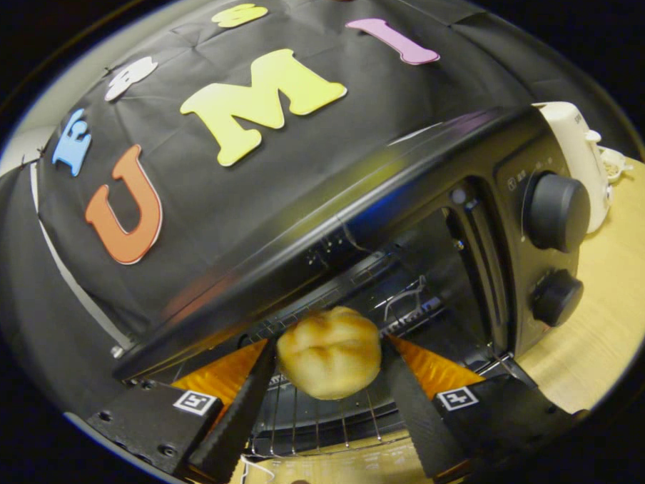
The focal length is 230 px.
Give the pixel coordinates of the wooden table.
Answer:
[613,290]

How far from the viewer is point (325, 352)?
0.363ft

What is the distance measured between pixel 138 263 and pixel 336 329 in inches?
23.88

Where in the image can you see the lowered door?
[363,465]

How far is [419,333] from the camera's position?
19.4 cm

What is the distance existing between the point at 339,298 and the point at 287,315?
0.077m

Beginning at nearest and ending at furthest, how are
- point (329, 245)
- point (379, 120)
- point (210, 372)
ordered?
1. point (329, 245)
2. point (210, 372)
3. point (379, 120)

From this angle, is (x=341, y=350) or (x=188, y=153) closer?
(x=341, y=350)

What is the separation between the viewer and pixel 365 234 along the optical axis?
0.065 meters

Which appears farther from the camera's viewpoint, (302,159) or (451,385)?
(302,159)

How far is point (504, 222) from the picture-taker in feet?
0.215

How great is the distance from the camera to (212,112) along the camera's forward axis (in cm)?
43.9

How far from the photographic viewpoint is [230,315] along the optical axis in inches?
2.78

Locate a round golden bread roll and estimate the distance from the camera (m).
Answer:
(328, 352), 0.111 m

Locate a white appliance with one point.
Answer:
(584, 155)

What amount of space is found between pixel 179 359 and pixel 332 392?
8.1 centimetres

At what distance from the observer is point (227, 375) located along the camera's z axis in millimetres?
91

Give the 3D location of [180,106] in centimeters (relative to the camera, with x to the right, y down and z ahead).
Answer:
(-38.4, -43.2, 43.3)

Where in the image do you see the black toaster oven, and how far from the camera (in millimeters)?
(363,198), 65 millimeters

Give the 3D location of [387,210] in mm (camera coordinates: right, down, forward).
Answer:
(18, -10, 63)

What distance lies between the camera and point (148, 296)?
48.9 cm

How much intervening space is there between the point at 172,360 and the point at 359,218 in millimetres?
109
